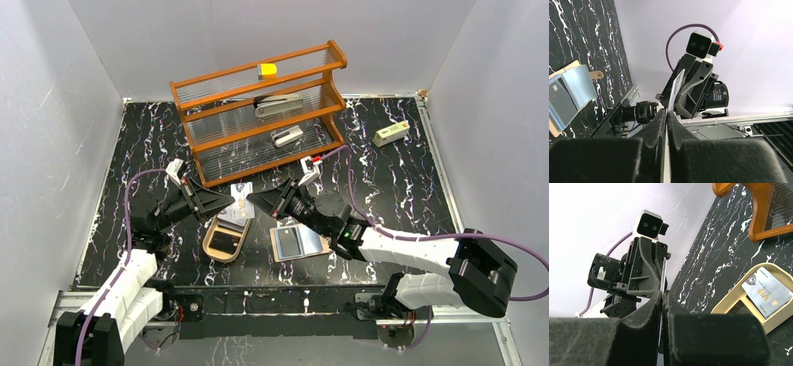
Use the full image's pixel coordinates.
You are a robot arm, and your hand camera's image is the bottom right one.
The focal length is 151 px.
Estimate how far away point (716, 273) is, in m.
0.47
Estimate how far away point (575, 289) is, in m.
0.61
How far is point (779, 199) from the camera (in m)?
0.36
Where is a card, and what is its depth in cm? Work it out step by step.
Pixel: (766, 291)
Endpoints: (753, 303), (778, 280)
Apparent size = sqrt((778 - 753)^2 + (303 - 280)^2) = 34 px
Actual size: about 5.7 cm
Distance = focal length * actual size / apparent size = 151 * 5.7 / 34 = 25.3 cm
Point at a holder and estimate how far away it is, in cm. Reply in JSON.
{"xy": [732, 299], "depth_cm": 34.9}
